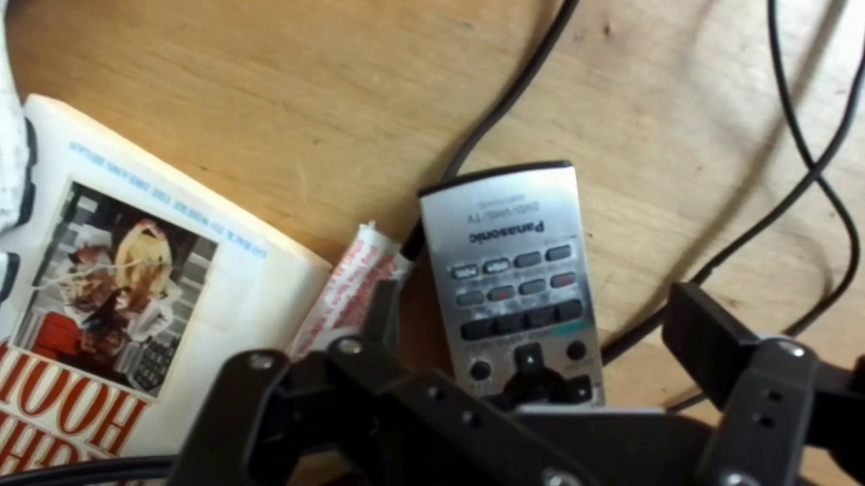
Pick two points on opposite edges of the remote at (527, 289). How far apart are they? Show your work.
Real size ~ 4.9 cm
Edge pixels: (438, 302), (588, 281)
Size in the image = sqrt((588 - 438)**2 + (302 - 281)**2) = 151 px
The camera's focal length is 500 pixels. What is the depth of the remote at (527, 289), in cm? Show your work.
Depth = focal length * real size / size in the image = 500 * 4.9 / 151 = 16.2 cm
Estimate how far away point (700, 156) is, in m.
0.19
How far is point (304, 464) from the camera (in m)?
0.18
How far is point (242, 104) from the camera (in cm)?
17.1
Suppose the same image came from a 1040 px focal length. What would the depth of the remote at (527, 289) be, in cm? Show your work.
Depth = focal length * real size / size in the image = 1040 * 4.9 / 151 = 33.7 cm
